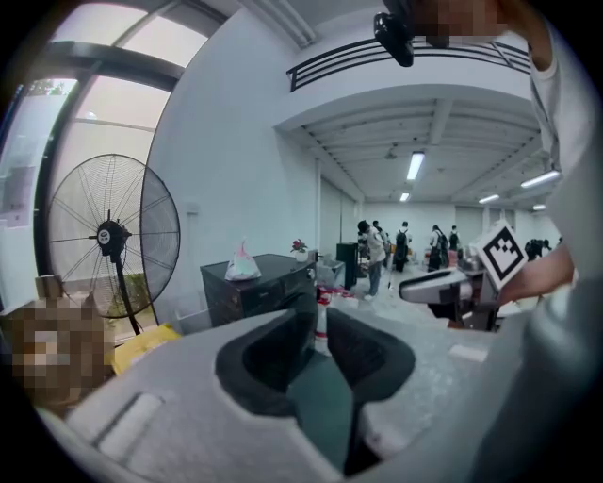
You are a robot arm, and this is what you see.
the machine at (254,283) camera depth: 58.2 cm
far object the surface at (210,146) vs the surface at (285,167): The surface at (285,167)
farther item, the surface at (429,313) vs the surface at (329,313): The surface at (429,313)
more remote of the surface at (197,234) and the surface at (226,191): The surface at (226,191)
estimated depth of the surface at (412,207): 422.9 cm
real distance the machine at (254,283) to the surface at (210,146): 117.9 cm
